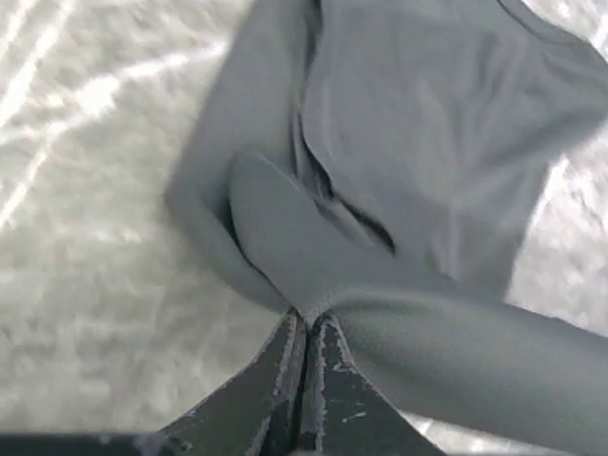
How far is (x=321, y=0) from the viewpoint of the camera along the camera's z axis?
323mm

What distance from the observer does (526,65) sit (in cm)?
38.8

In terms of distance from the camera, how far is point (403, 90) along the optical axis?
352 mm

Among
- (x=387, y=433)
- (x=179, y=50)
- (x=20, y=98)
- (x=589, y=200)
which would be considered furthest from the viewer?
(x=589, y=200)

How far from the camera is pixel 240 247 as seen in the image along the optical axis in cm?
28.0

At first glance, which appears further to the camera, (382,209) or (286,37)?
(382,209)

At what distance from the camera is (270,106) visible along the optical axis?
311 millimetres

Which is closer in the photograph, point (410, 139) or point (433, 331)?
point (433, 331)

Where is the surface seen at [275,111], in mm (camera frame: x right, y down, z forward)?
(-13, -56, 313)

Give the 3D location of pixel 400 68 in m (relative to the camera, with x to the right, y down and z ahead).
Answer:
(0.053, -0.086, 0.350)

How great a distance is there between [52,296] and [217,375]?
0.279ft

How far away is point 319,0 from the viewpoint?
32.3 centimetres

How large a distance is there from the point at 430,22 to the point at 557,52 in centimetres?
9.7

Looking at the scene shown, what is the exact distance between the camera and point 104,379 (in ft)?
0.926

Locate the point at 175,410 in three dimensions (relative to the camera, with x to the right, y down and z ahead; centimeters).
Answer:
(-5.9, 8.5, 30.0)

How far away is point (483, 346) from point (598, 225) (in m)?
0.344

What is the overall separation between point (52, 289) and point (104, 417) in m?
0.061

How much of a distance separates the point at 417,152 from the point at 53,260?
0.644 ft

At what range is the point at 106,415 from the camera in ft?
0.929

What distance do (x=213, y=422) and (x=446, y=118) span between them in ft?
1.024

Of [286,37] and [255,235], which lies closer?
[255,235]

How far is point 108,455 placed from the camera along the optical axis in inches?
1.32

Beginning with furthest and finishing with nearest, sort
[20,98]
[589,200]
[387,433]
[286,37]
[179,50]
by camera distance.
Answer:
1. [589,200]
2. [286,37]
3. [179,50]
4. [20,98]
5. [387,433]
